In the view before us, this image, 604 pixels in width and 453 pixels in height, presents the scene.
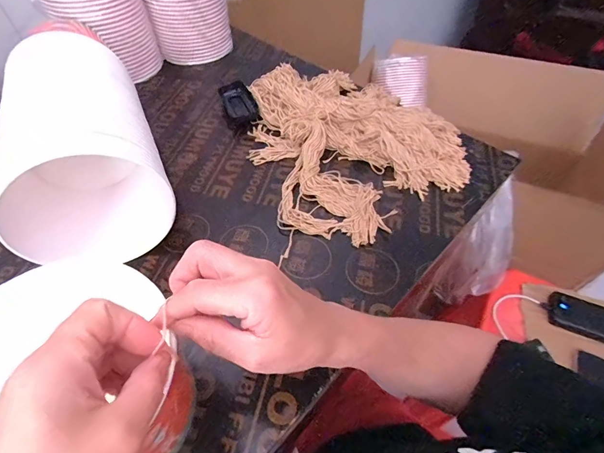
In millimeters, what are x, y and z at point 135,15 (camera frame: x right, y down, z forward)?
(-321, -407, 640)

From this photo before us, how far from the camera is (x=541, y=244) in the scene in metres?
0.781

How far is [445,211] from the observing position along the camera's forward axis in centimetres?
47.5

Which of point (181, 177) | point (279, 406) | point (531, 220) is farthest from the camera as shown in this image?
point (531, 220)

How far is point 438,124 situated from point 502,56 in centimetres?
78.9

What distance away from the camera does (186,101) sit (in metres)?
0.655

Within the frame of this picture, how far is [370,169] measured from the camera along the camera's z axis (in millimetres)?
525

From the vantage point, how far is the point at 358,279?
412mm

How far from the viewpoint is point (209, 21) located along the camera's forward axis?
2.269 feet

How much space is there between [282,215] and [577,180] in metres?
1.231

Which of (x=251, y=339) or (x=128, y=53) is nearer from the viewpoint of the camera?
(x=251, y=339)

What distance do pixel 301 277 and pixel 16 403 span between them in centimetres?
29.1

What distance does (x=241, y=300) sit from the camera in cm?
21.5

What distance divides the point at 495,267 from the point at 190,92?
2.262ft

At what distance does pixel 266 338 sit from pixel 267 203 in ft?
0.936

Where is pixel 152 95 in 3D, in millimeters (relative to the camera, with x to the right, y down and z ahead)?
(-293, -257, 657)

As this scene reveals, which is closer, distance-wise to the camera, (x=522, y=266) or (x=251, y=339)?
(x=251, y=339)

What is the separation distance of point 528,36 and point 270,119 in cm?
80.7

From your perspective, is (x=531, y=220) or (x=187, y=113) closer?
(x=187, y=113)

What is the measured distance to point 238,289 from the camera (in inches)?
8.52

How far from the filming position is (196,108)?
63.8 cm

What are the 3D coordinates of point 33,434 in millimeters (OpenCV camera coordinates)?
(-109, 84, 141)

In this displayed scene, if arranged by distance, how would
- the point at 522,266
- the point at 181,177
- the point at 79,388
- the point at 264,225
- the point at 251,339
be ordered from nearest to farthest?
the point at 79,388
the point at 251,339
the point at 264,225
the point at 181,177
the point at 522,266
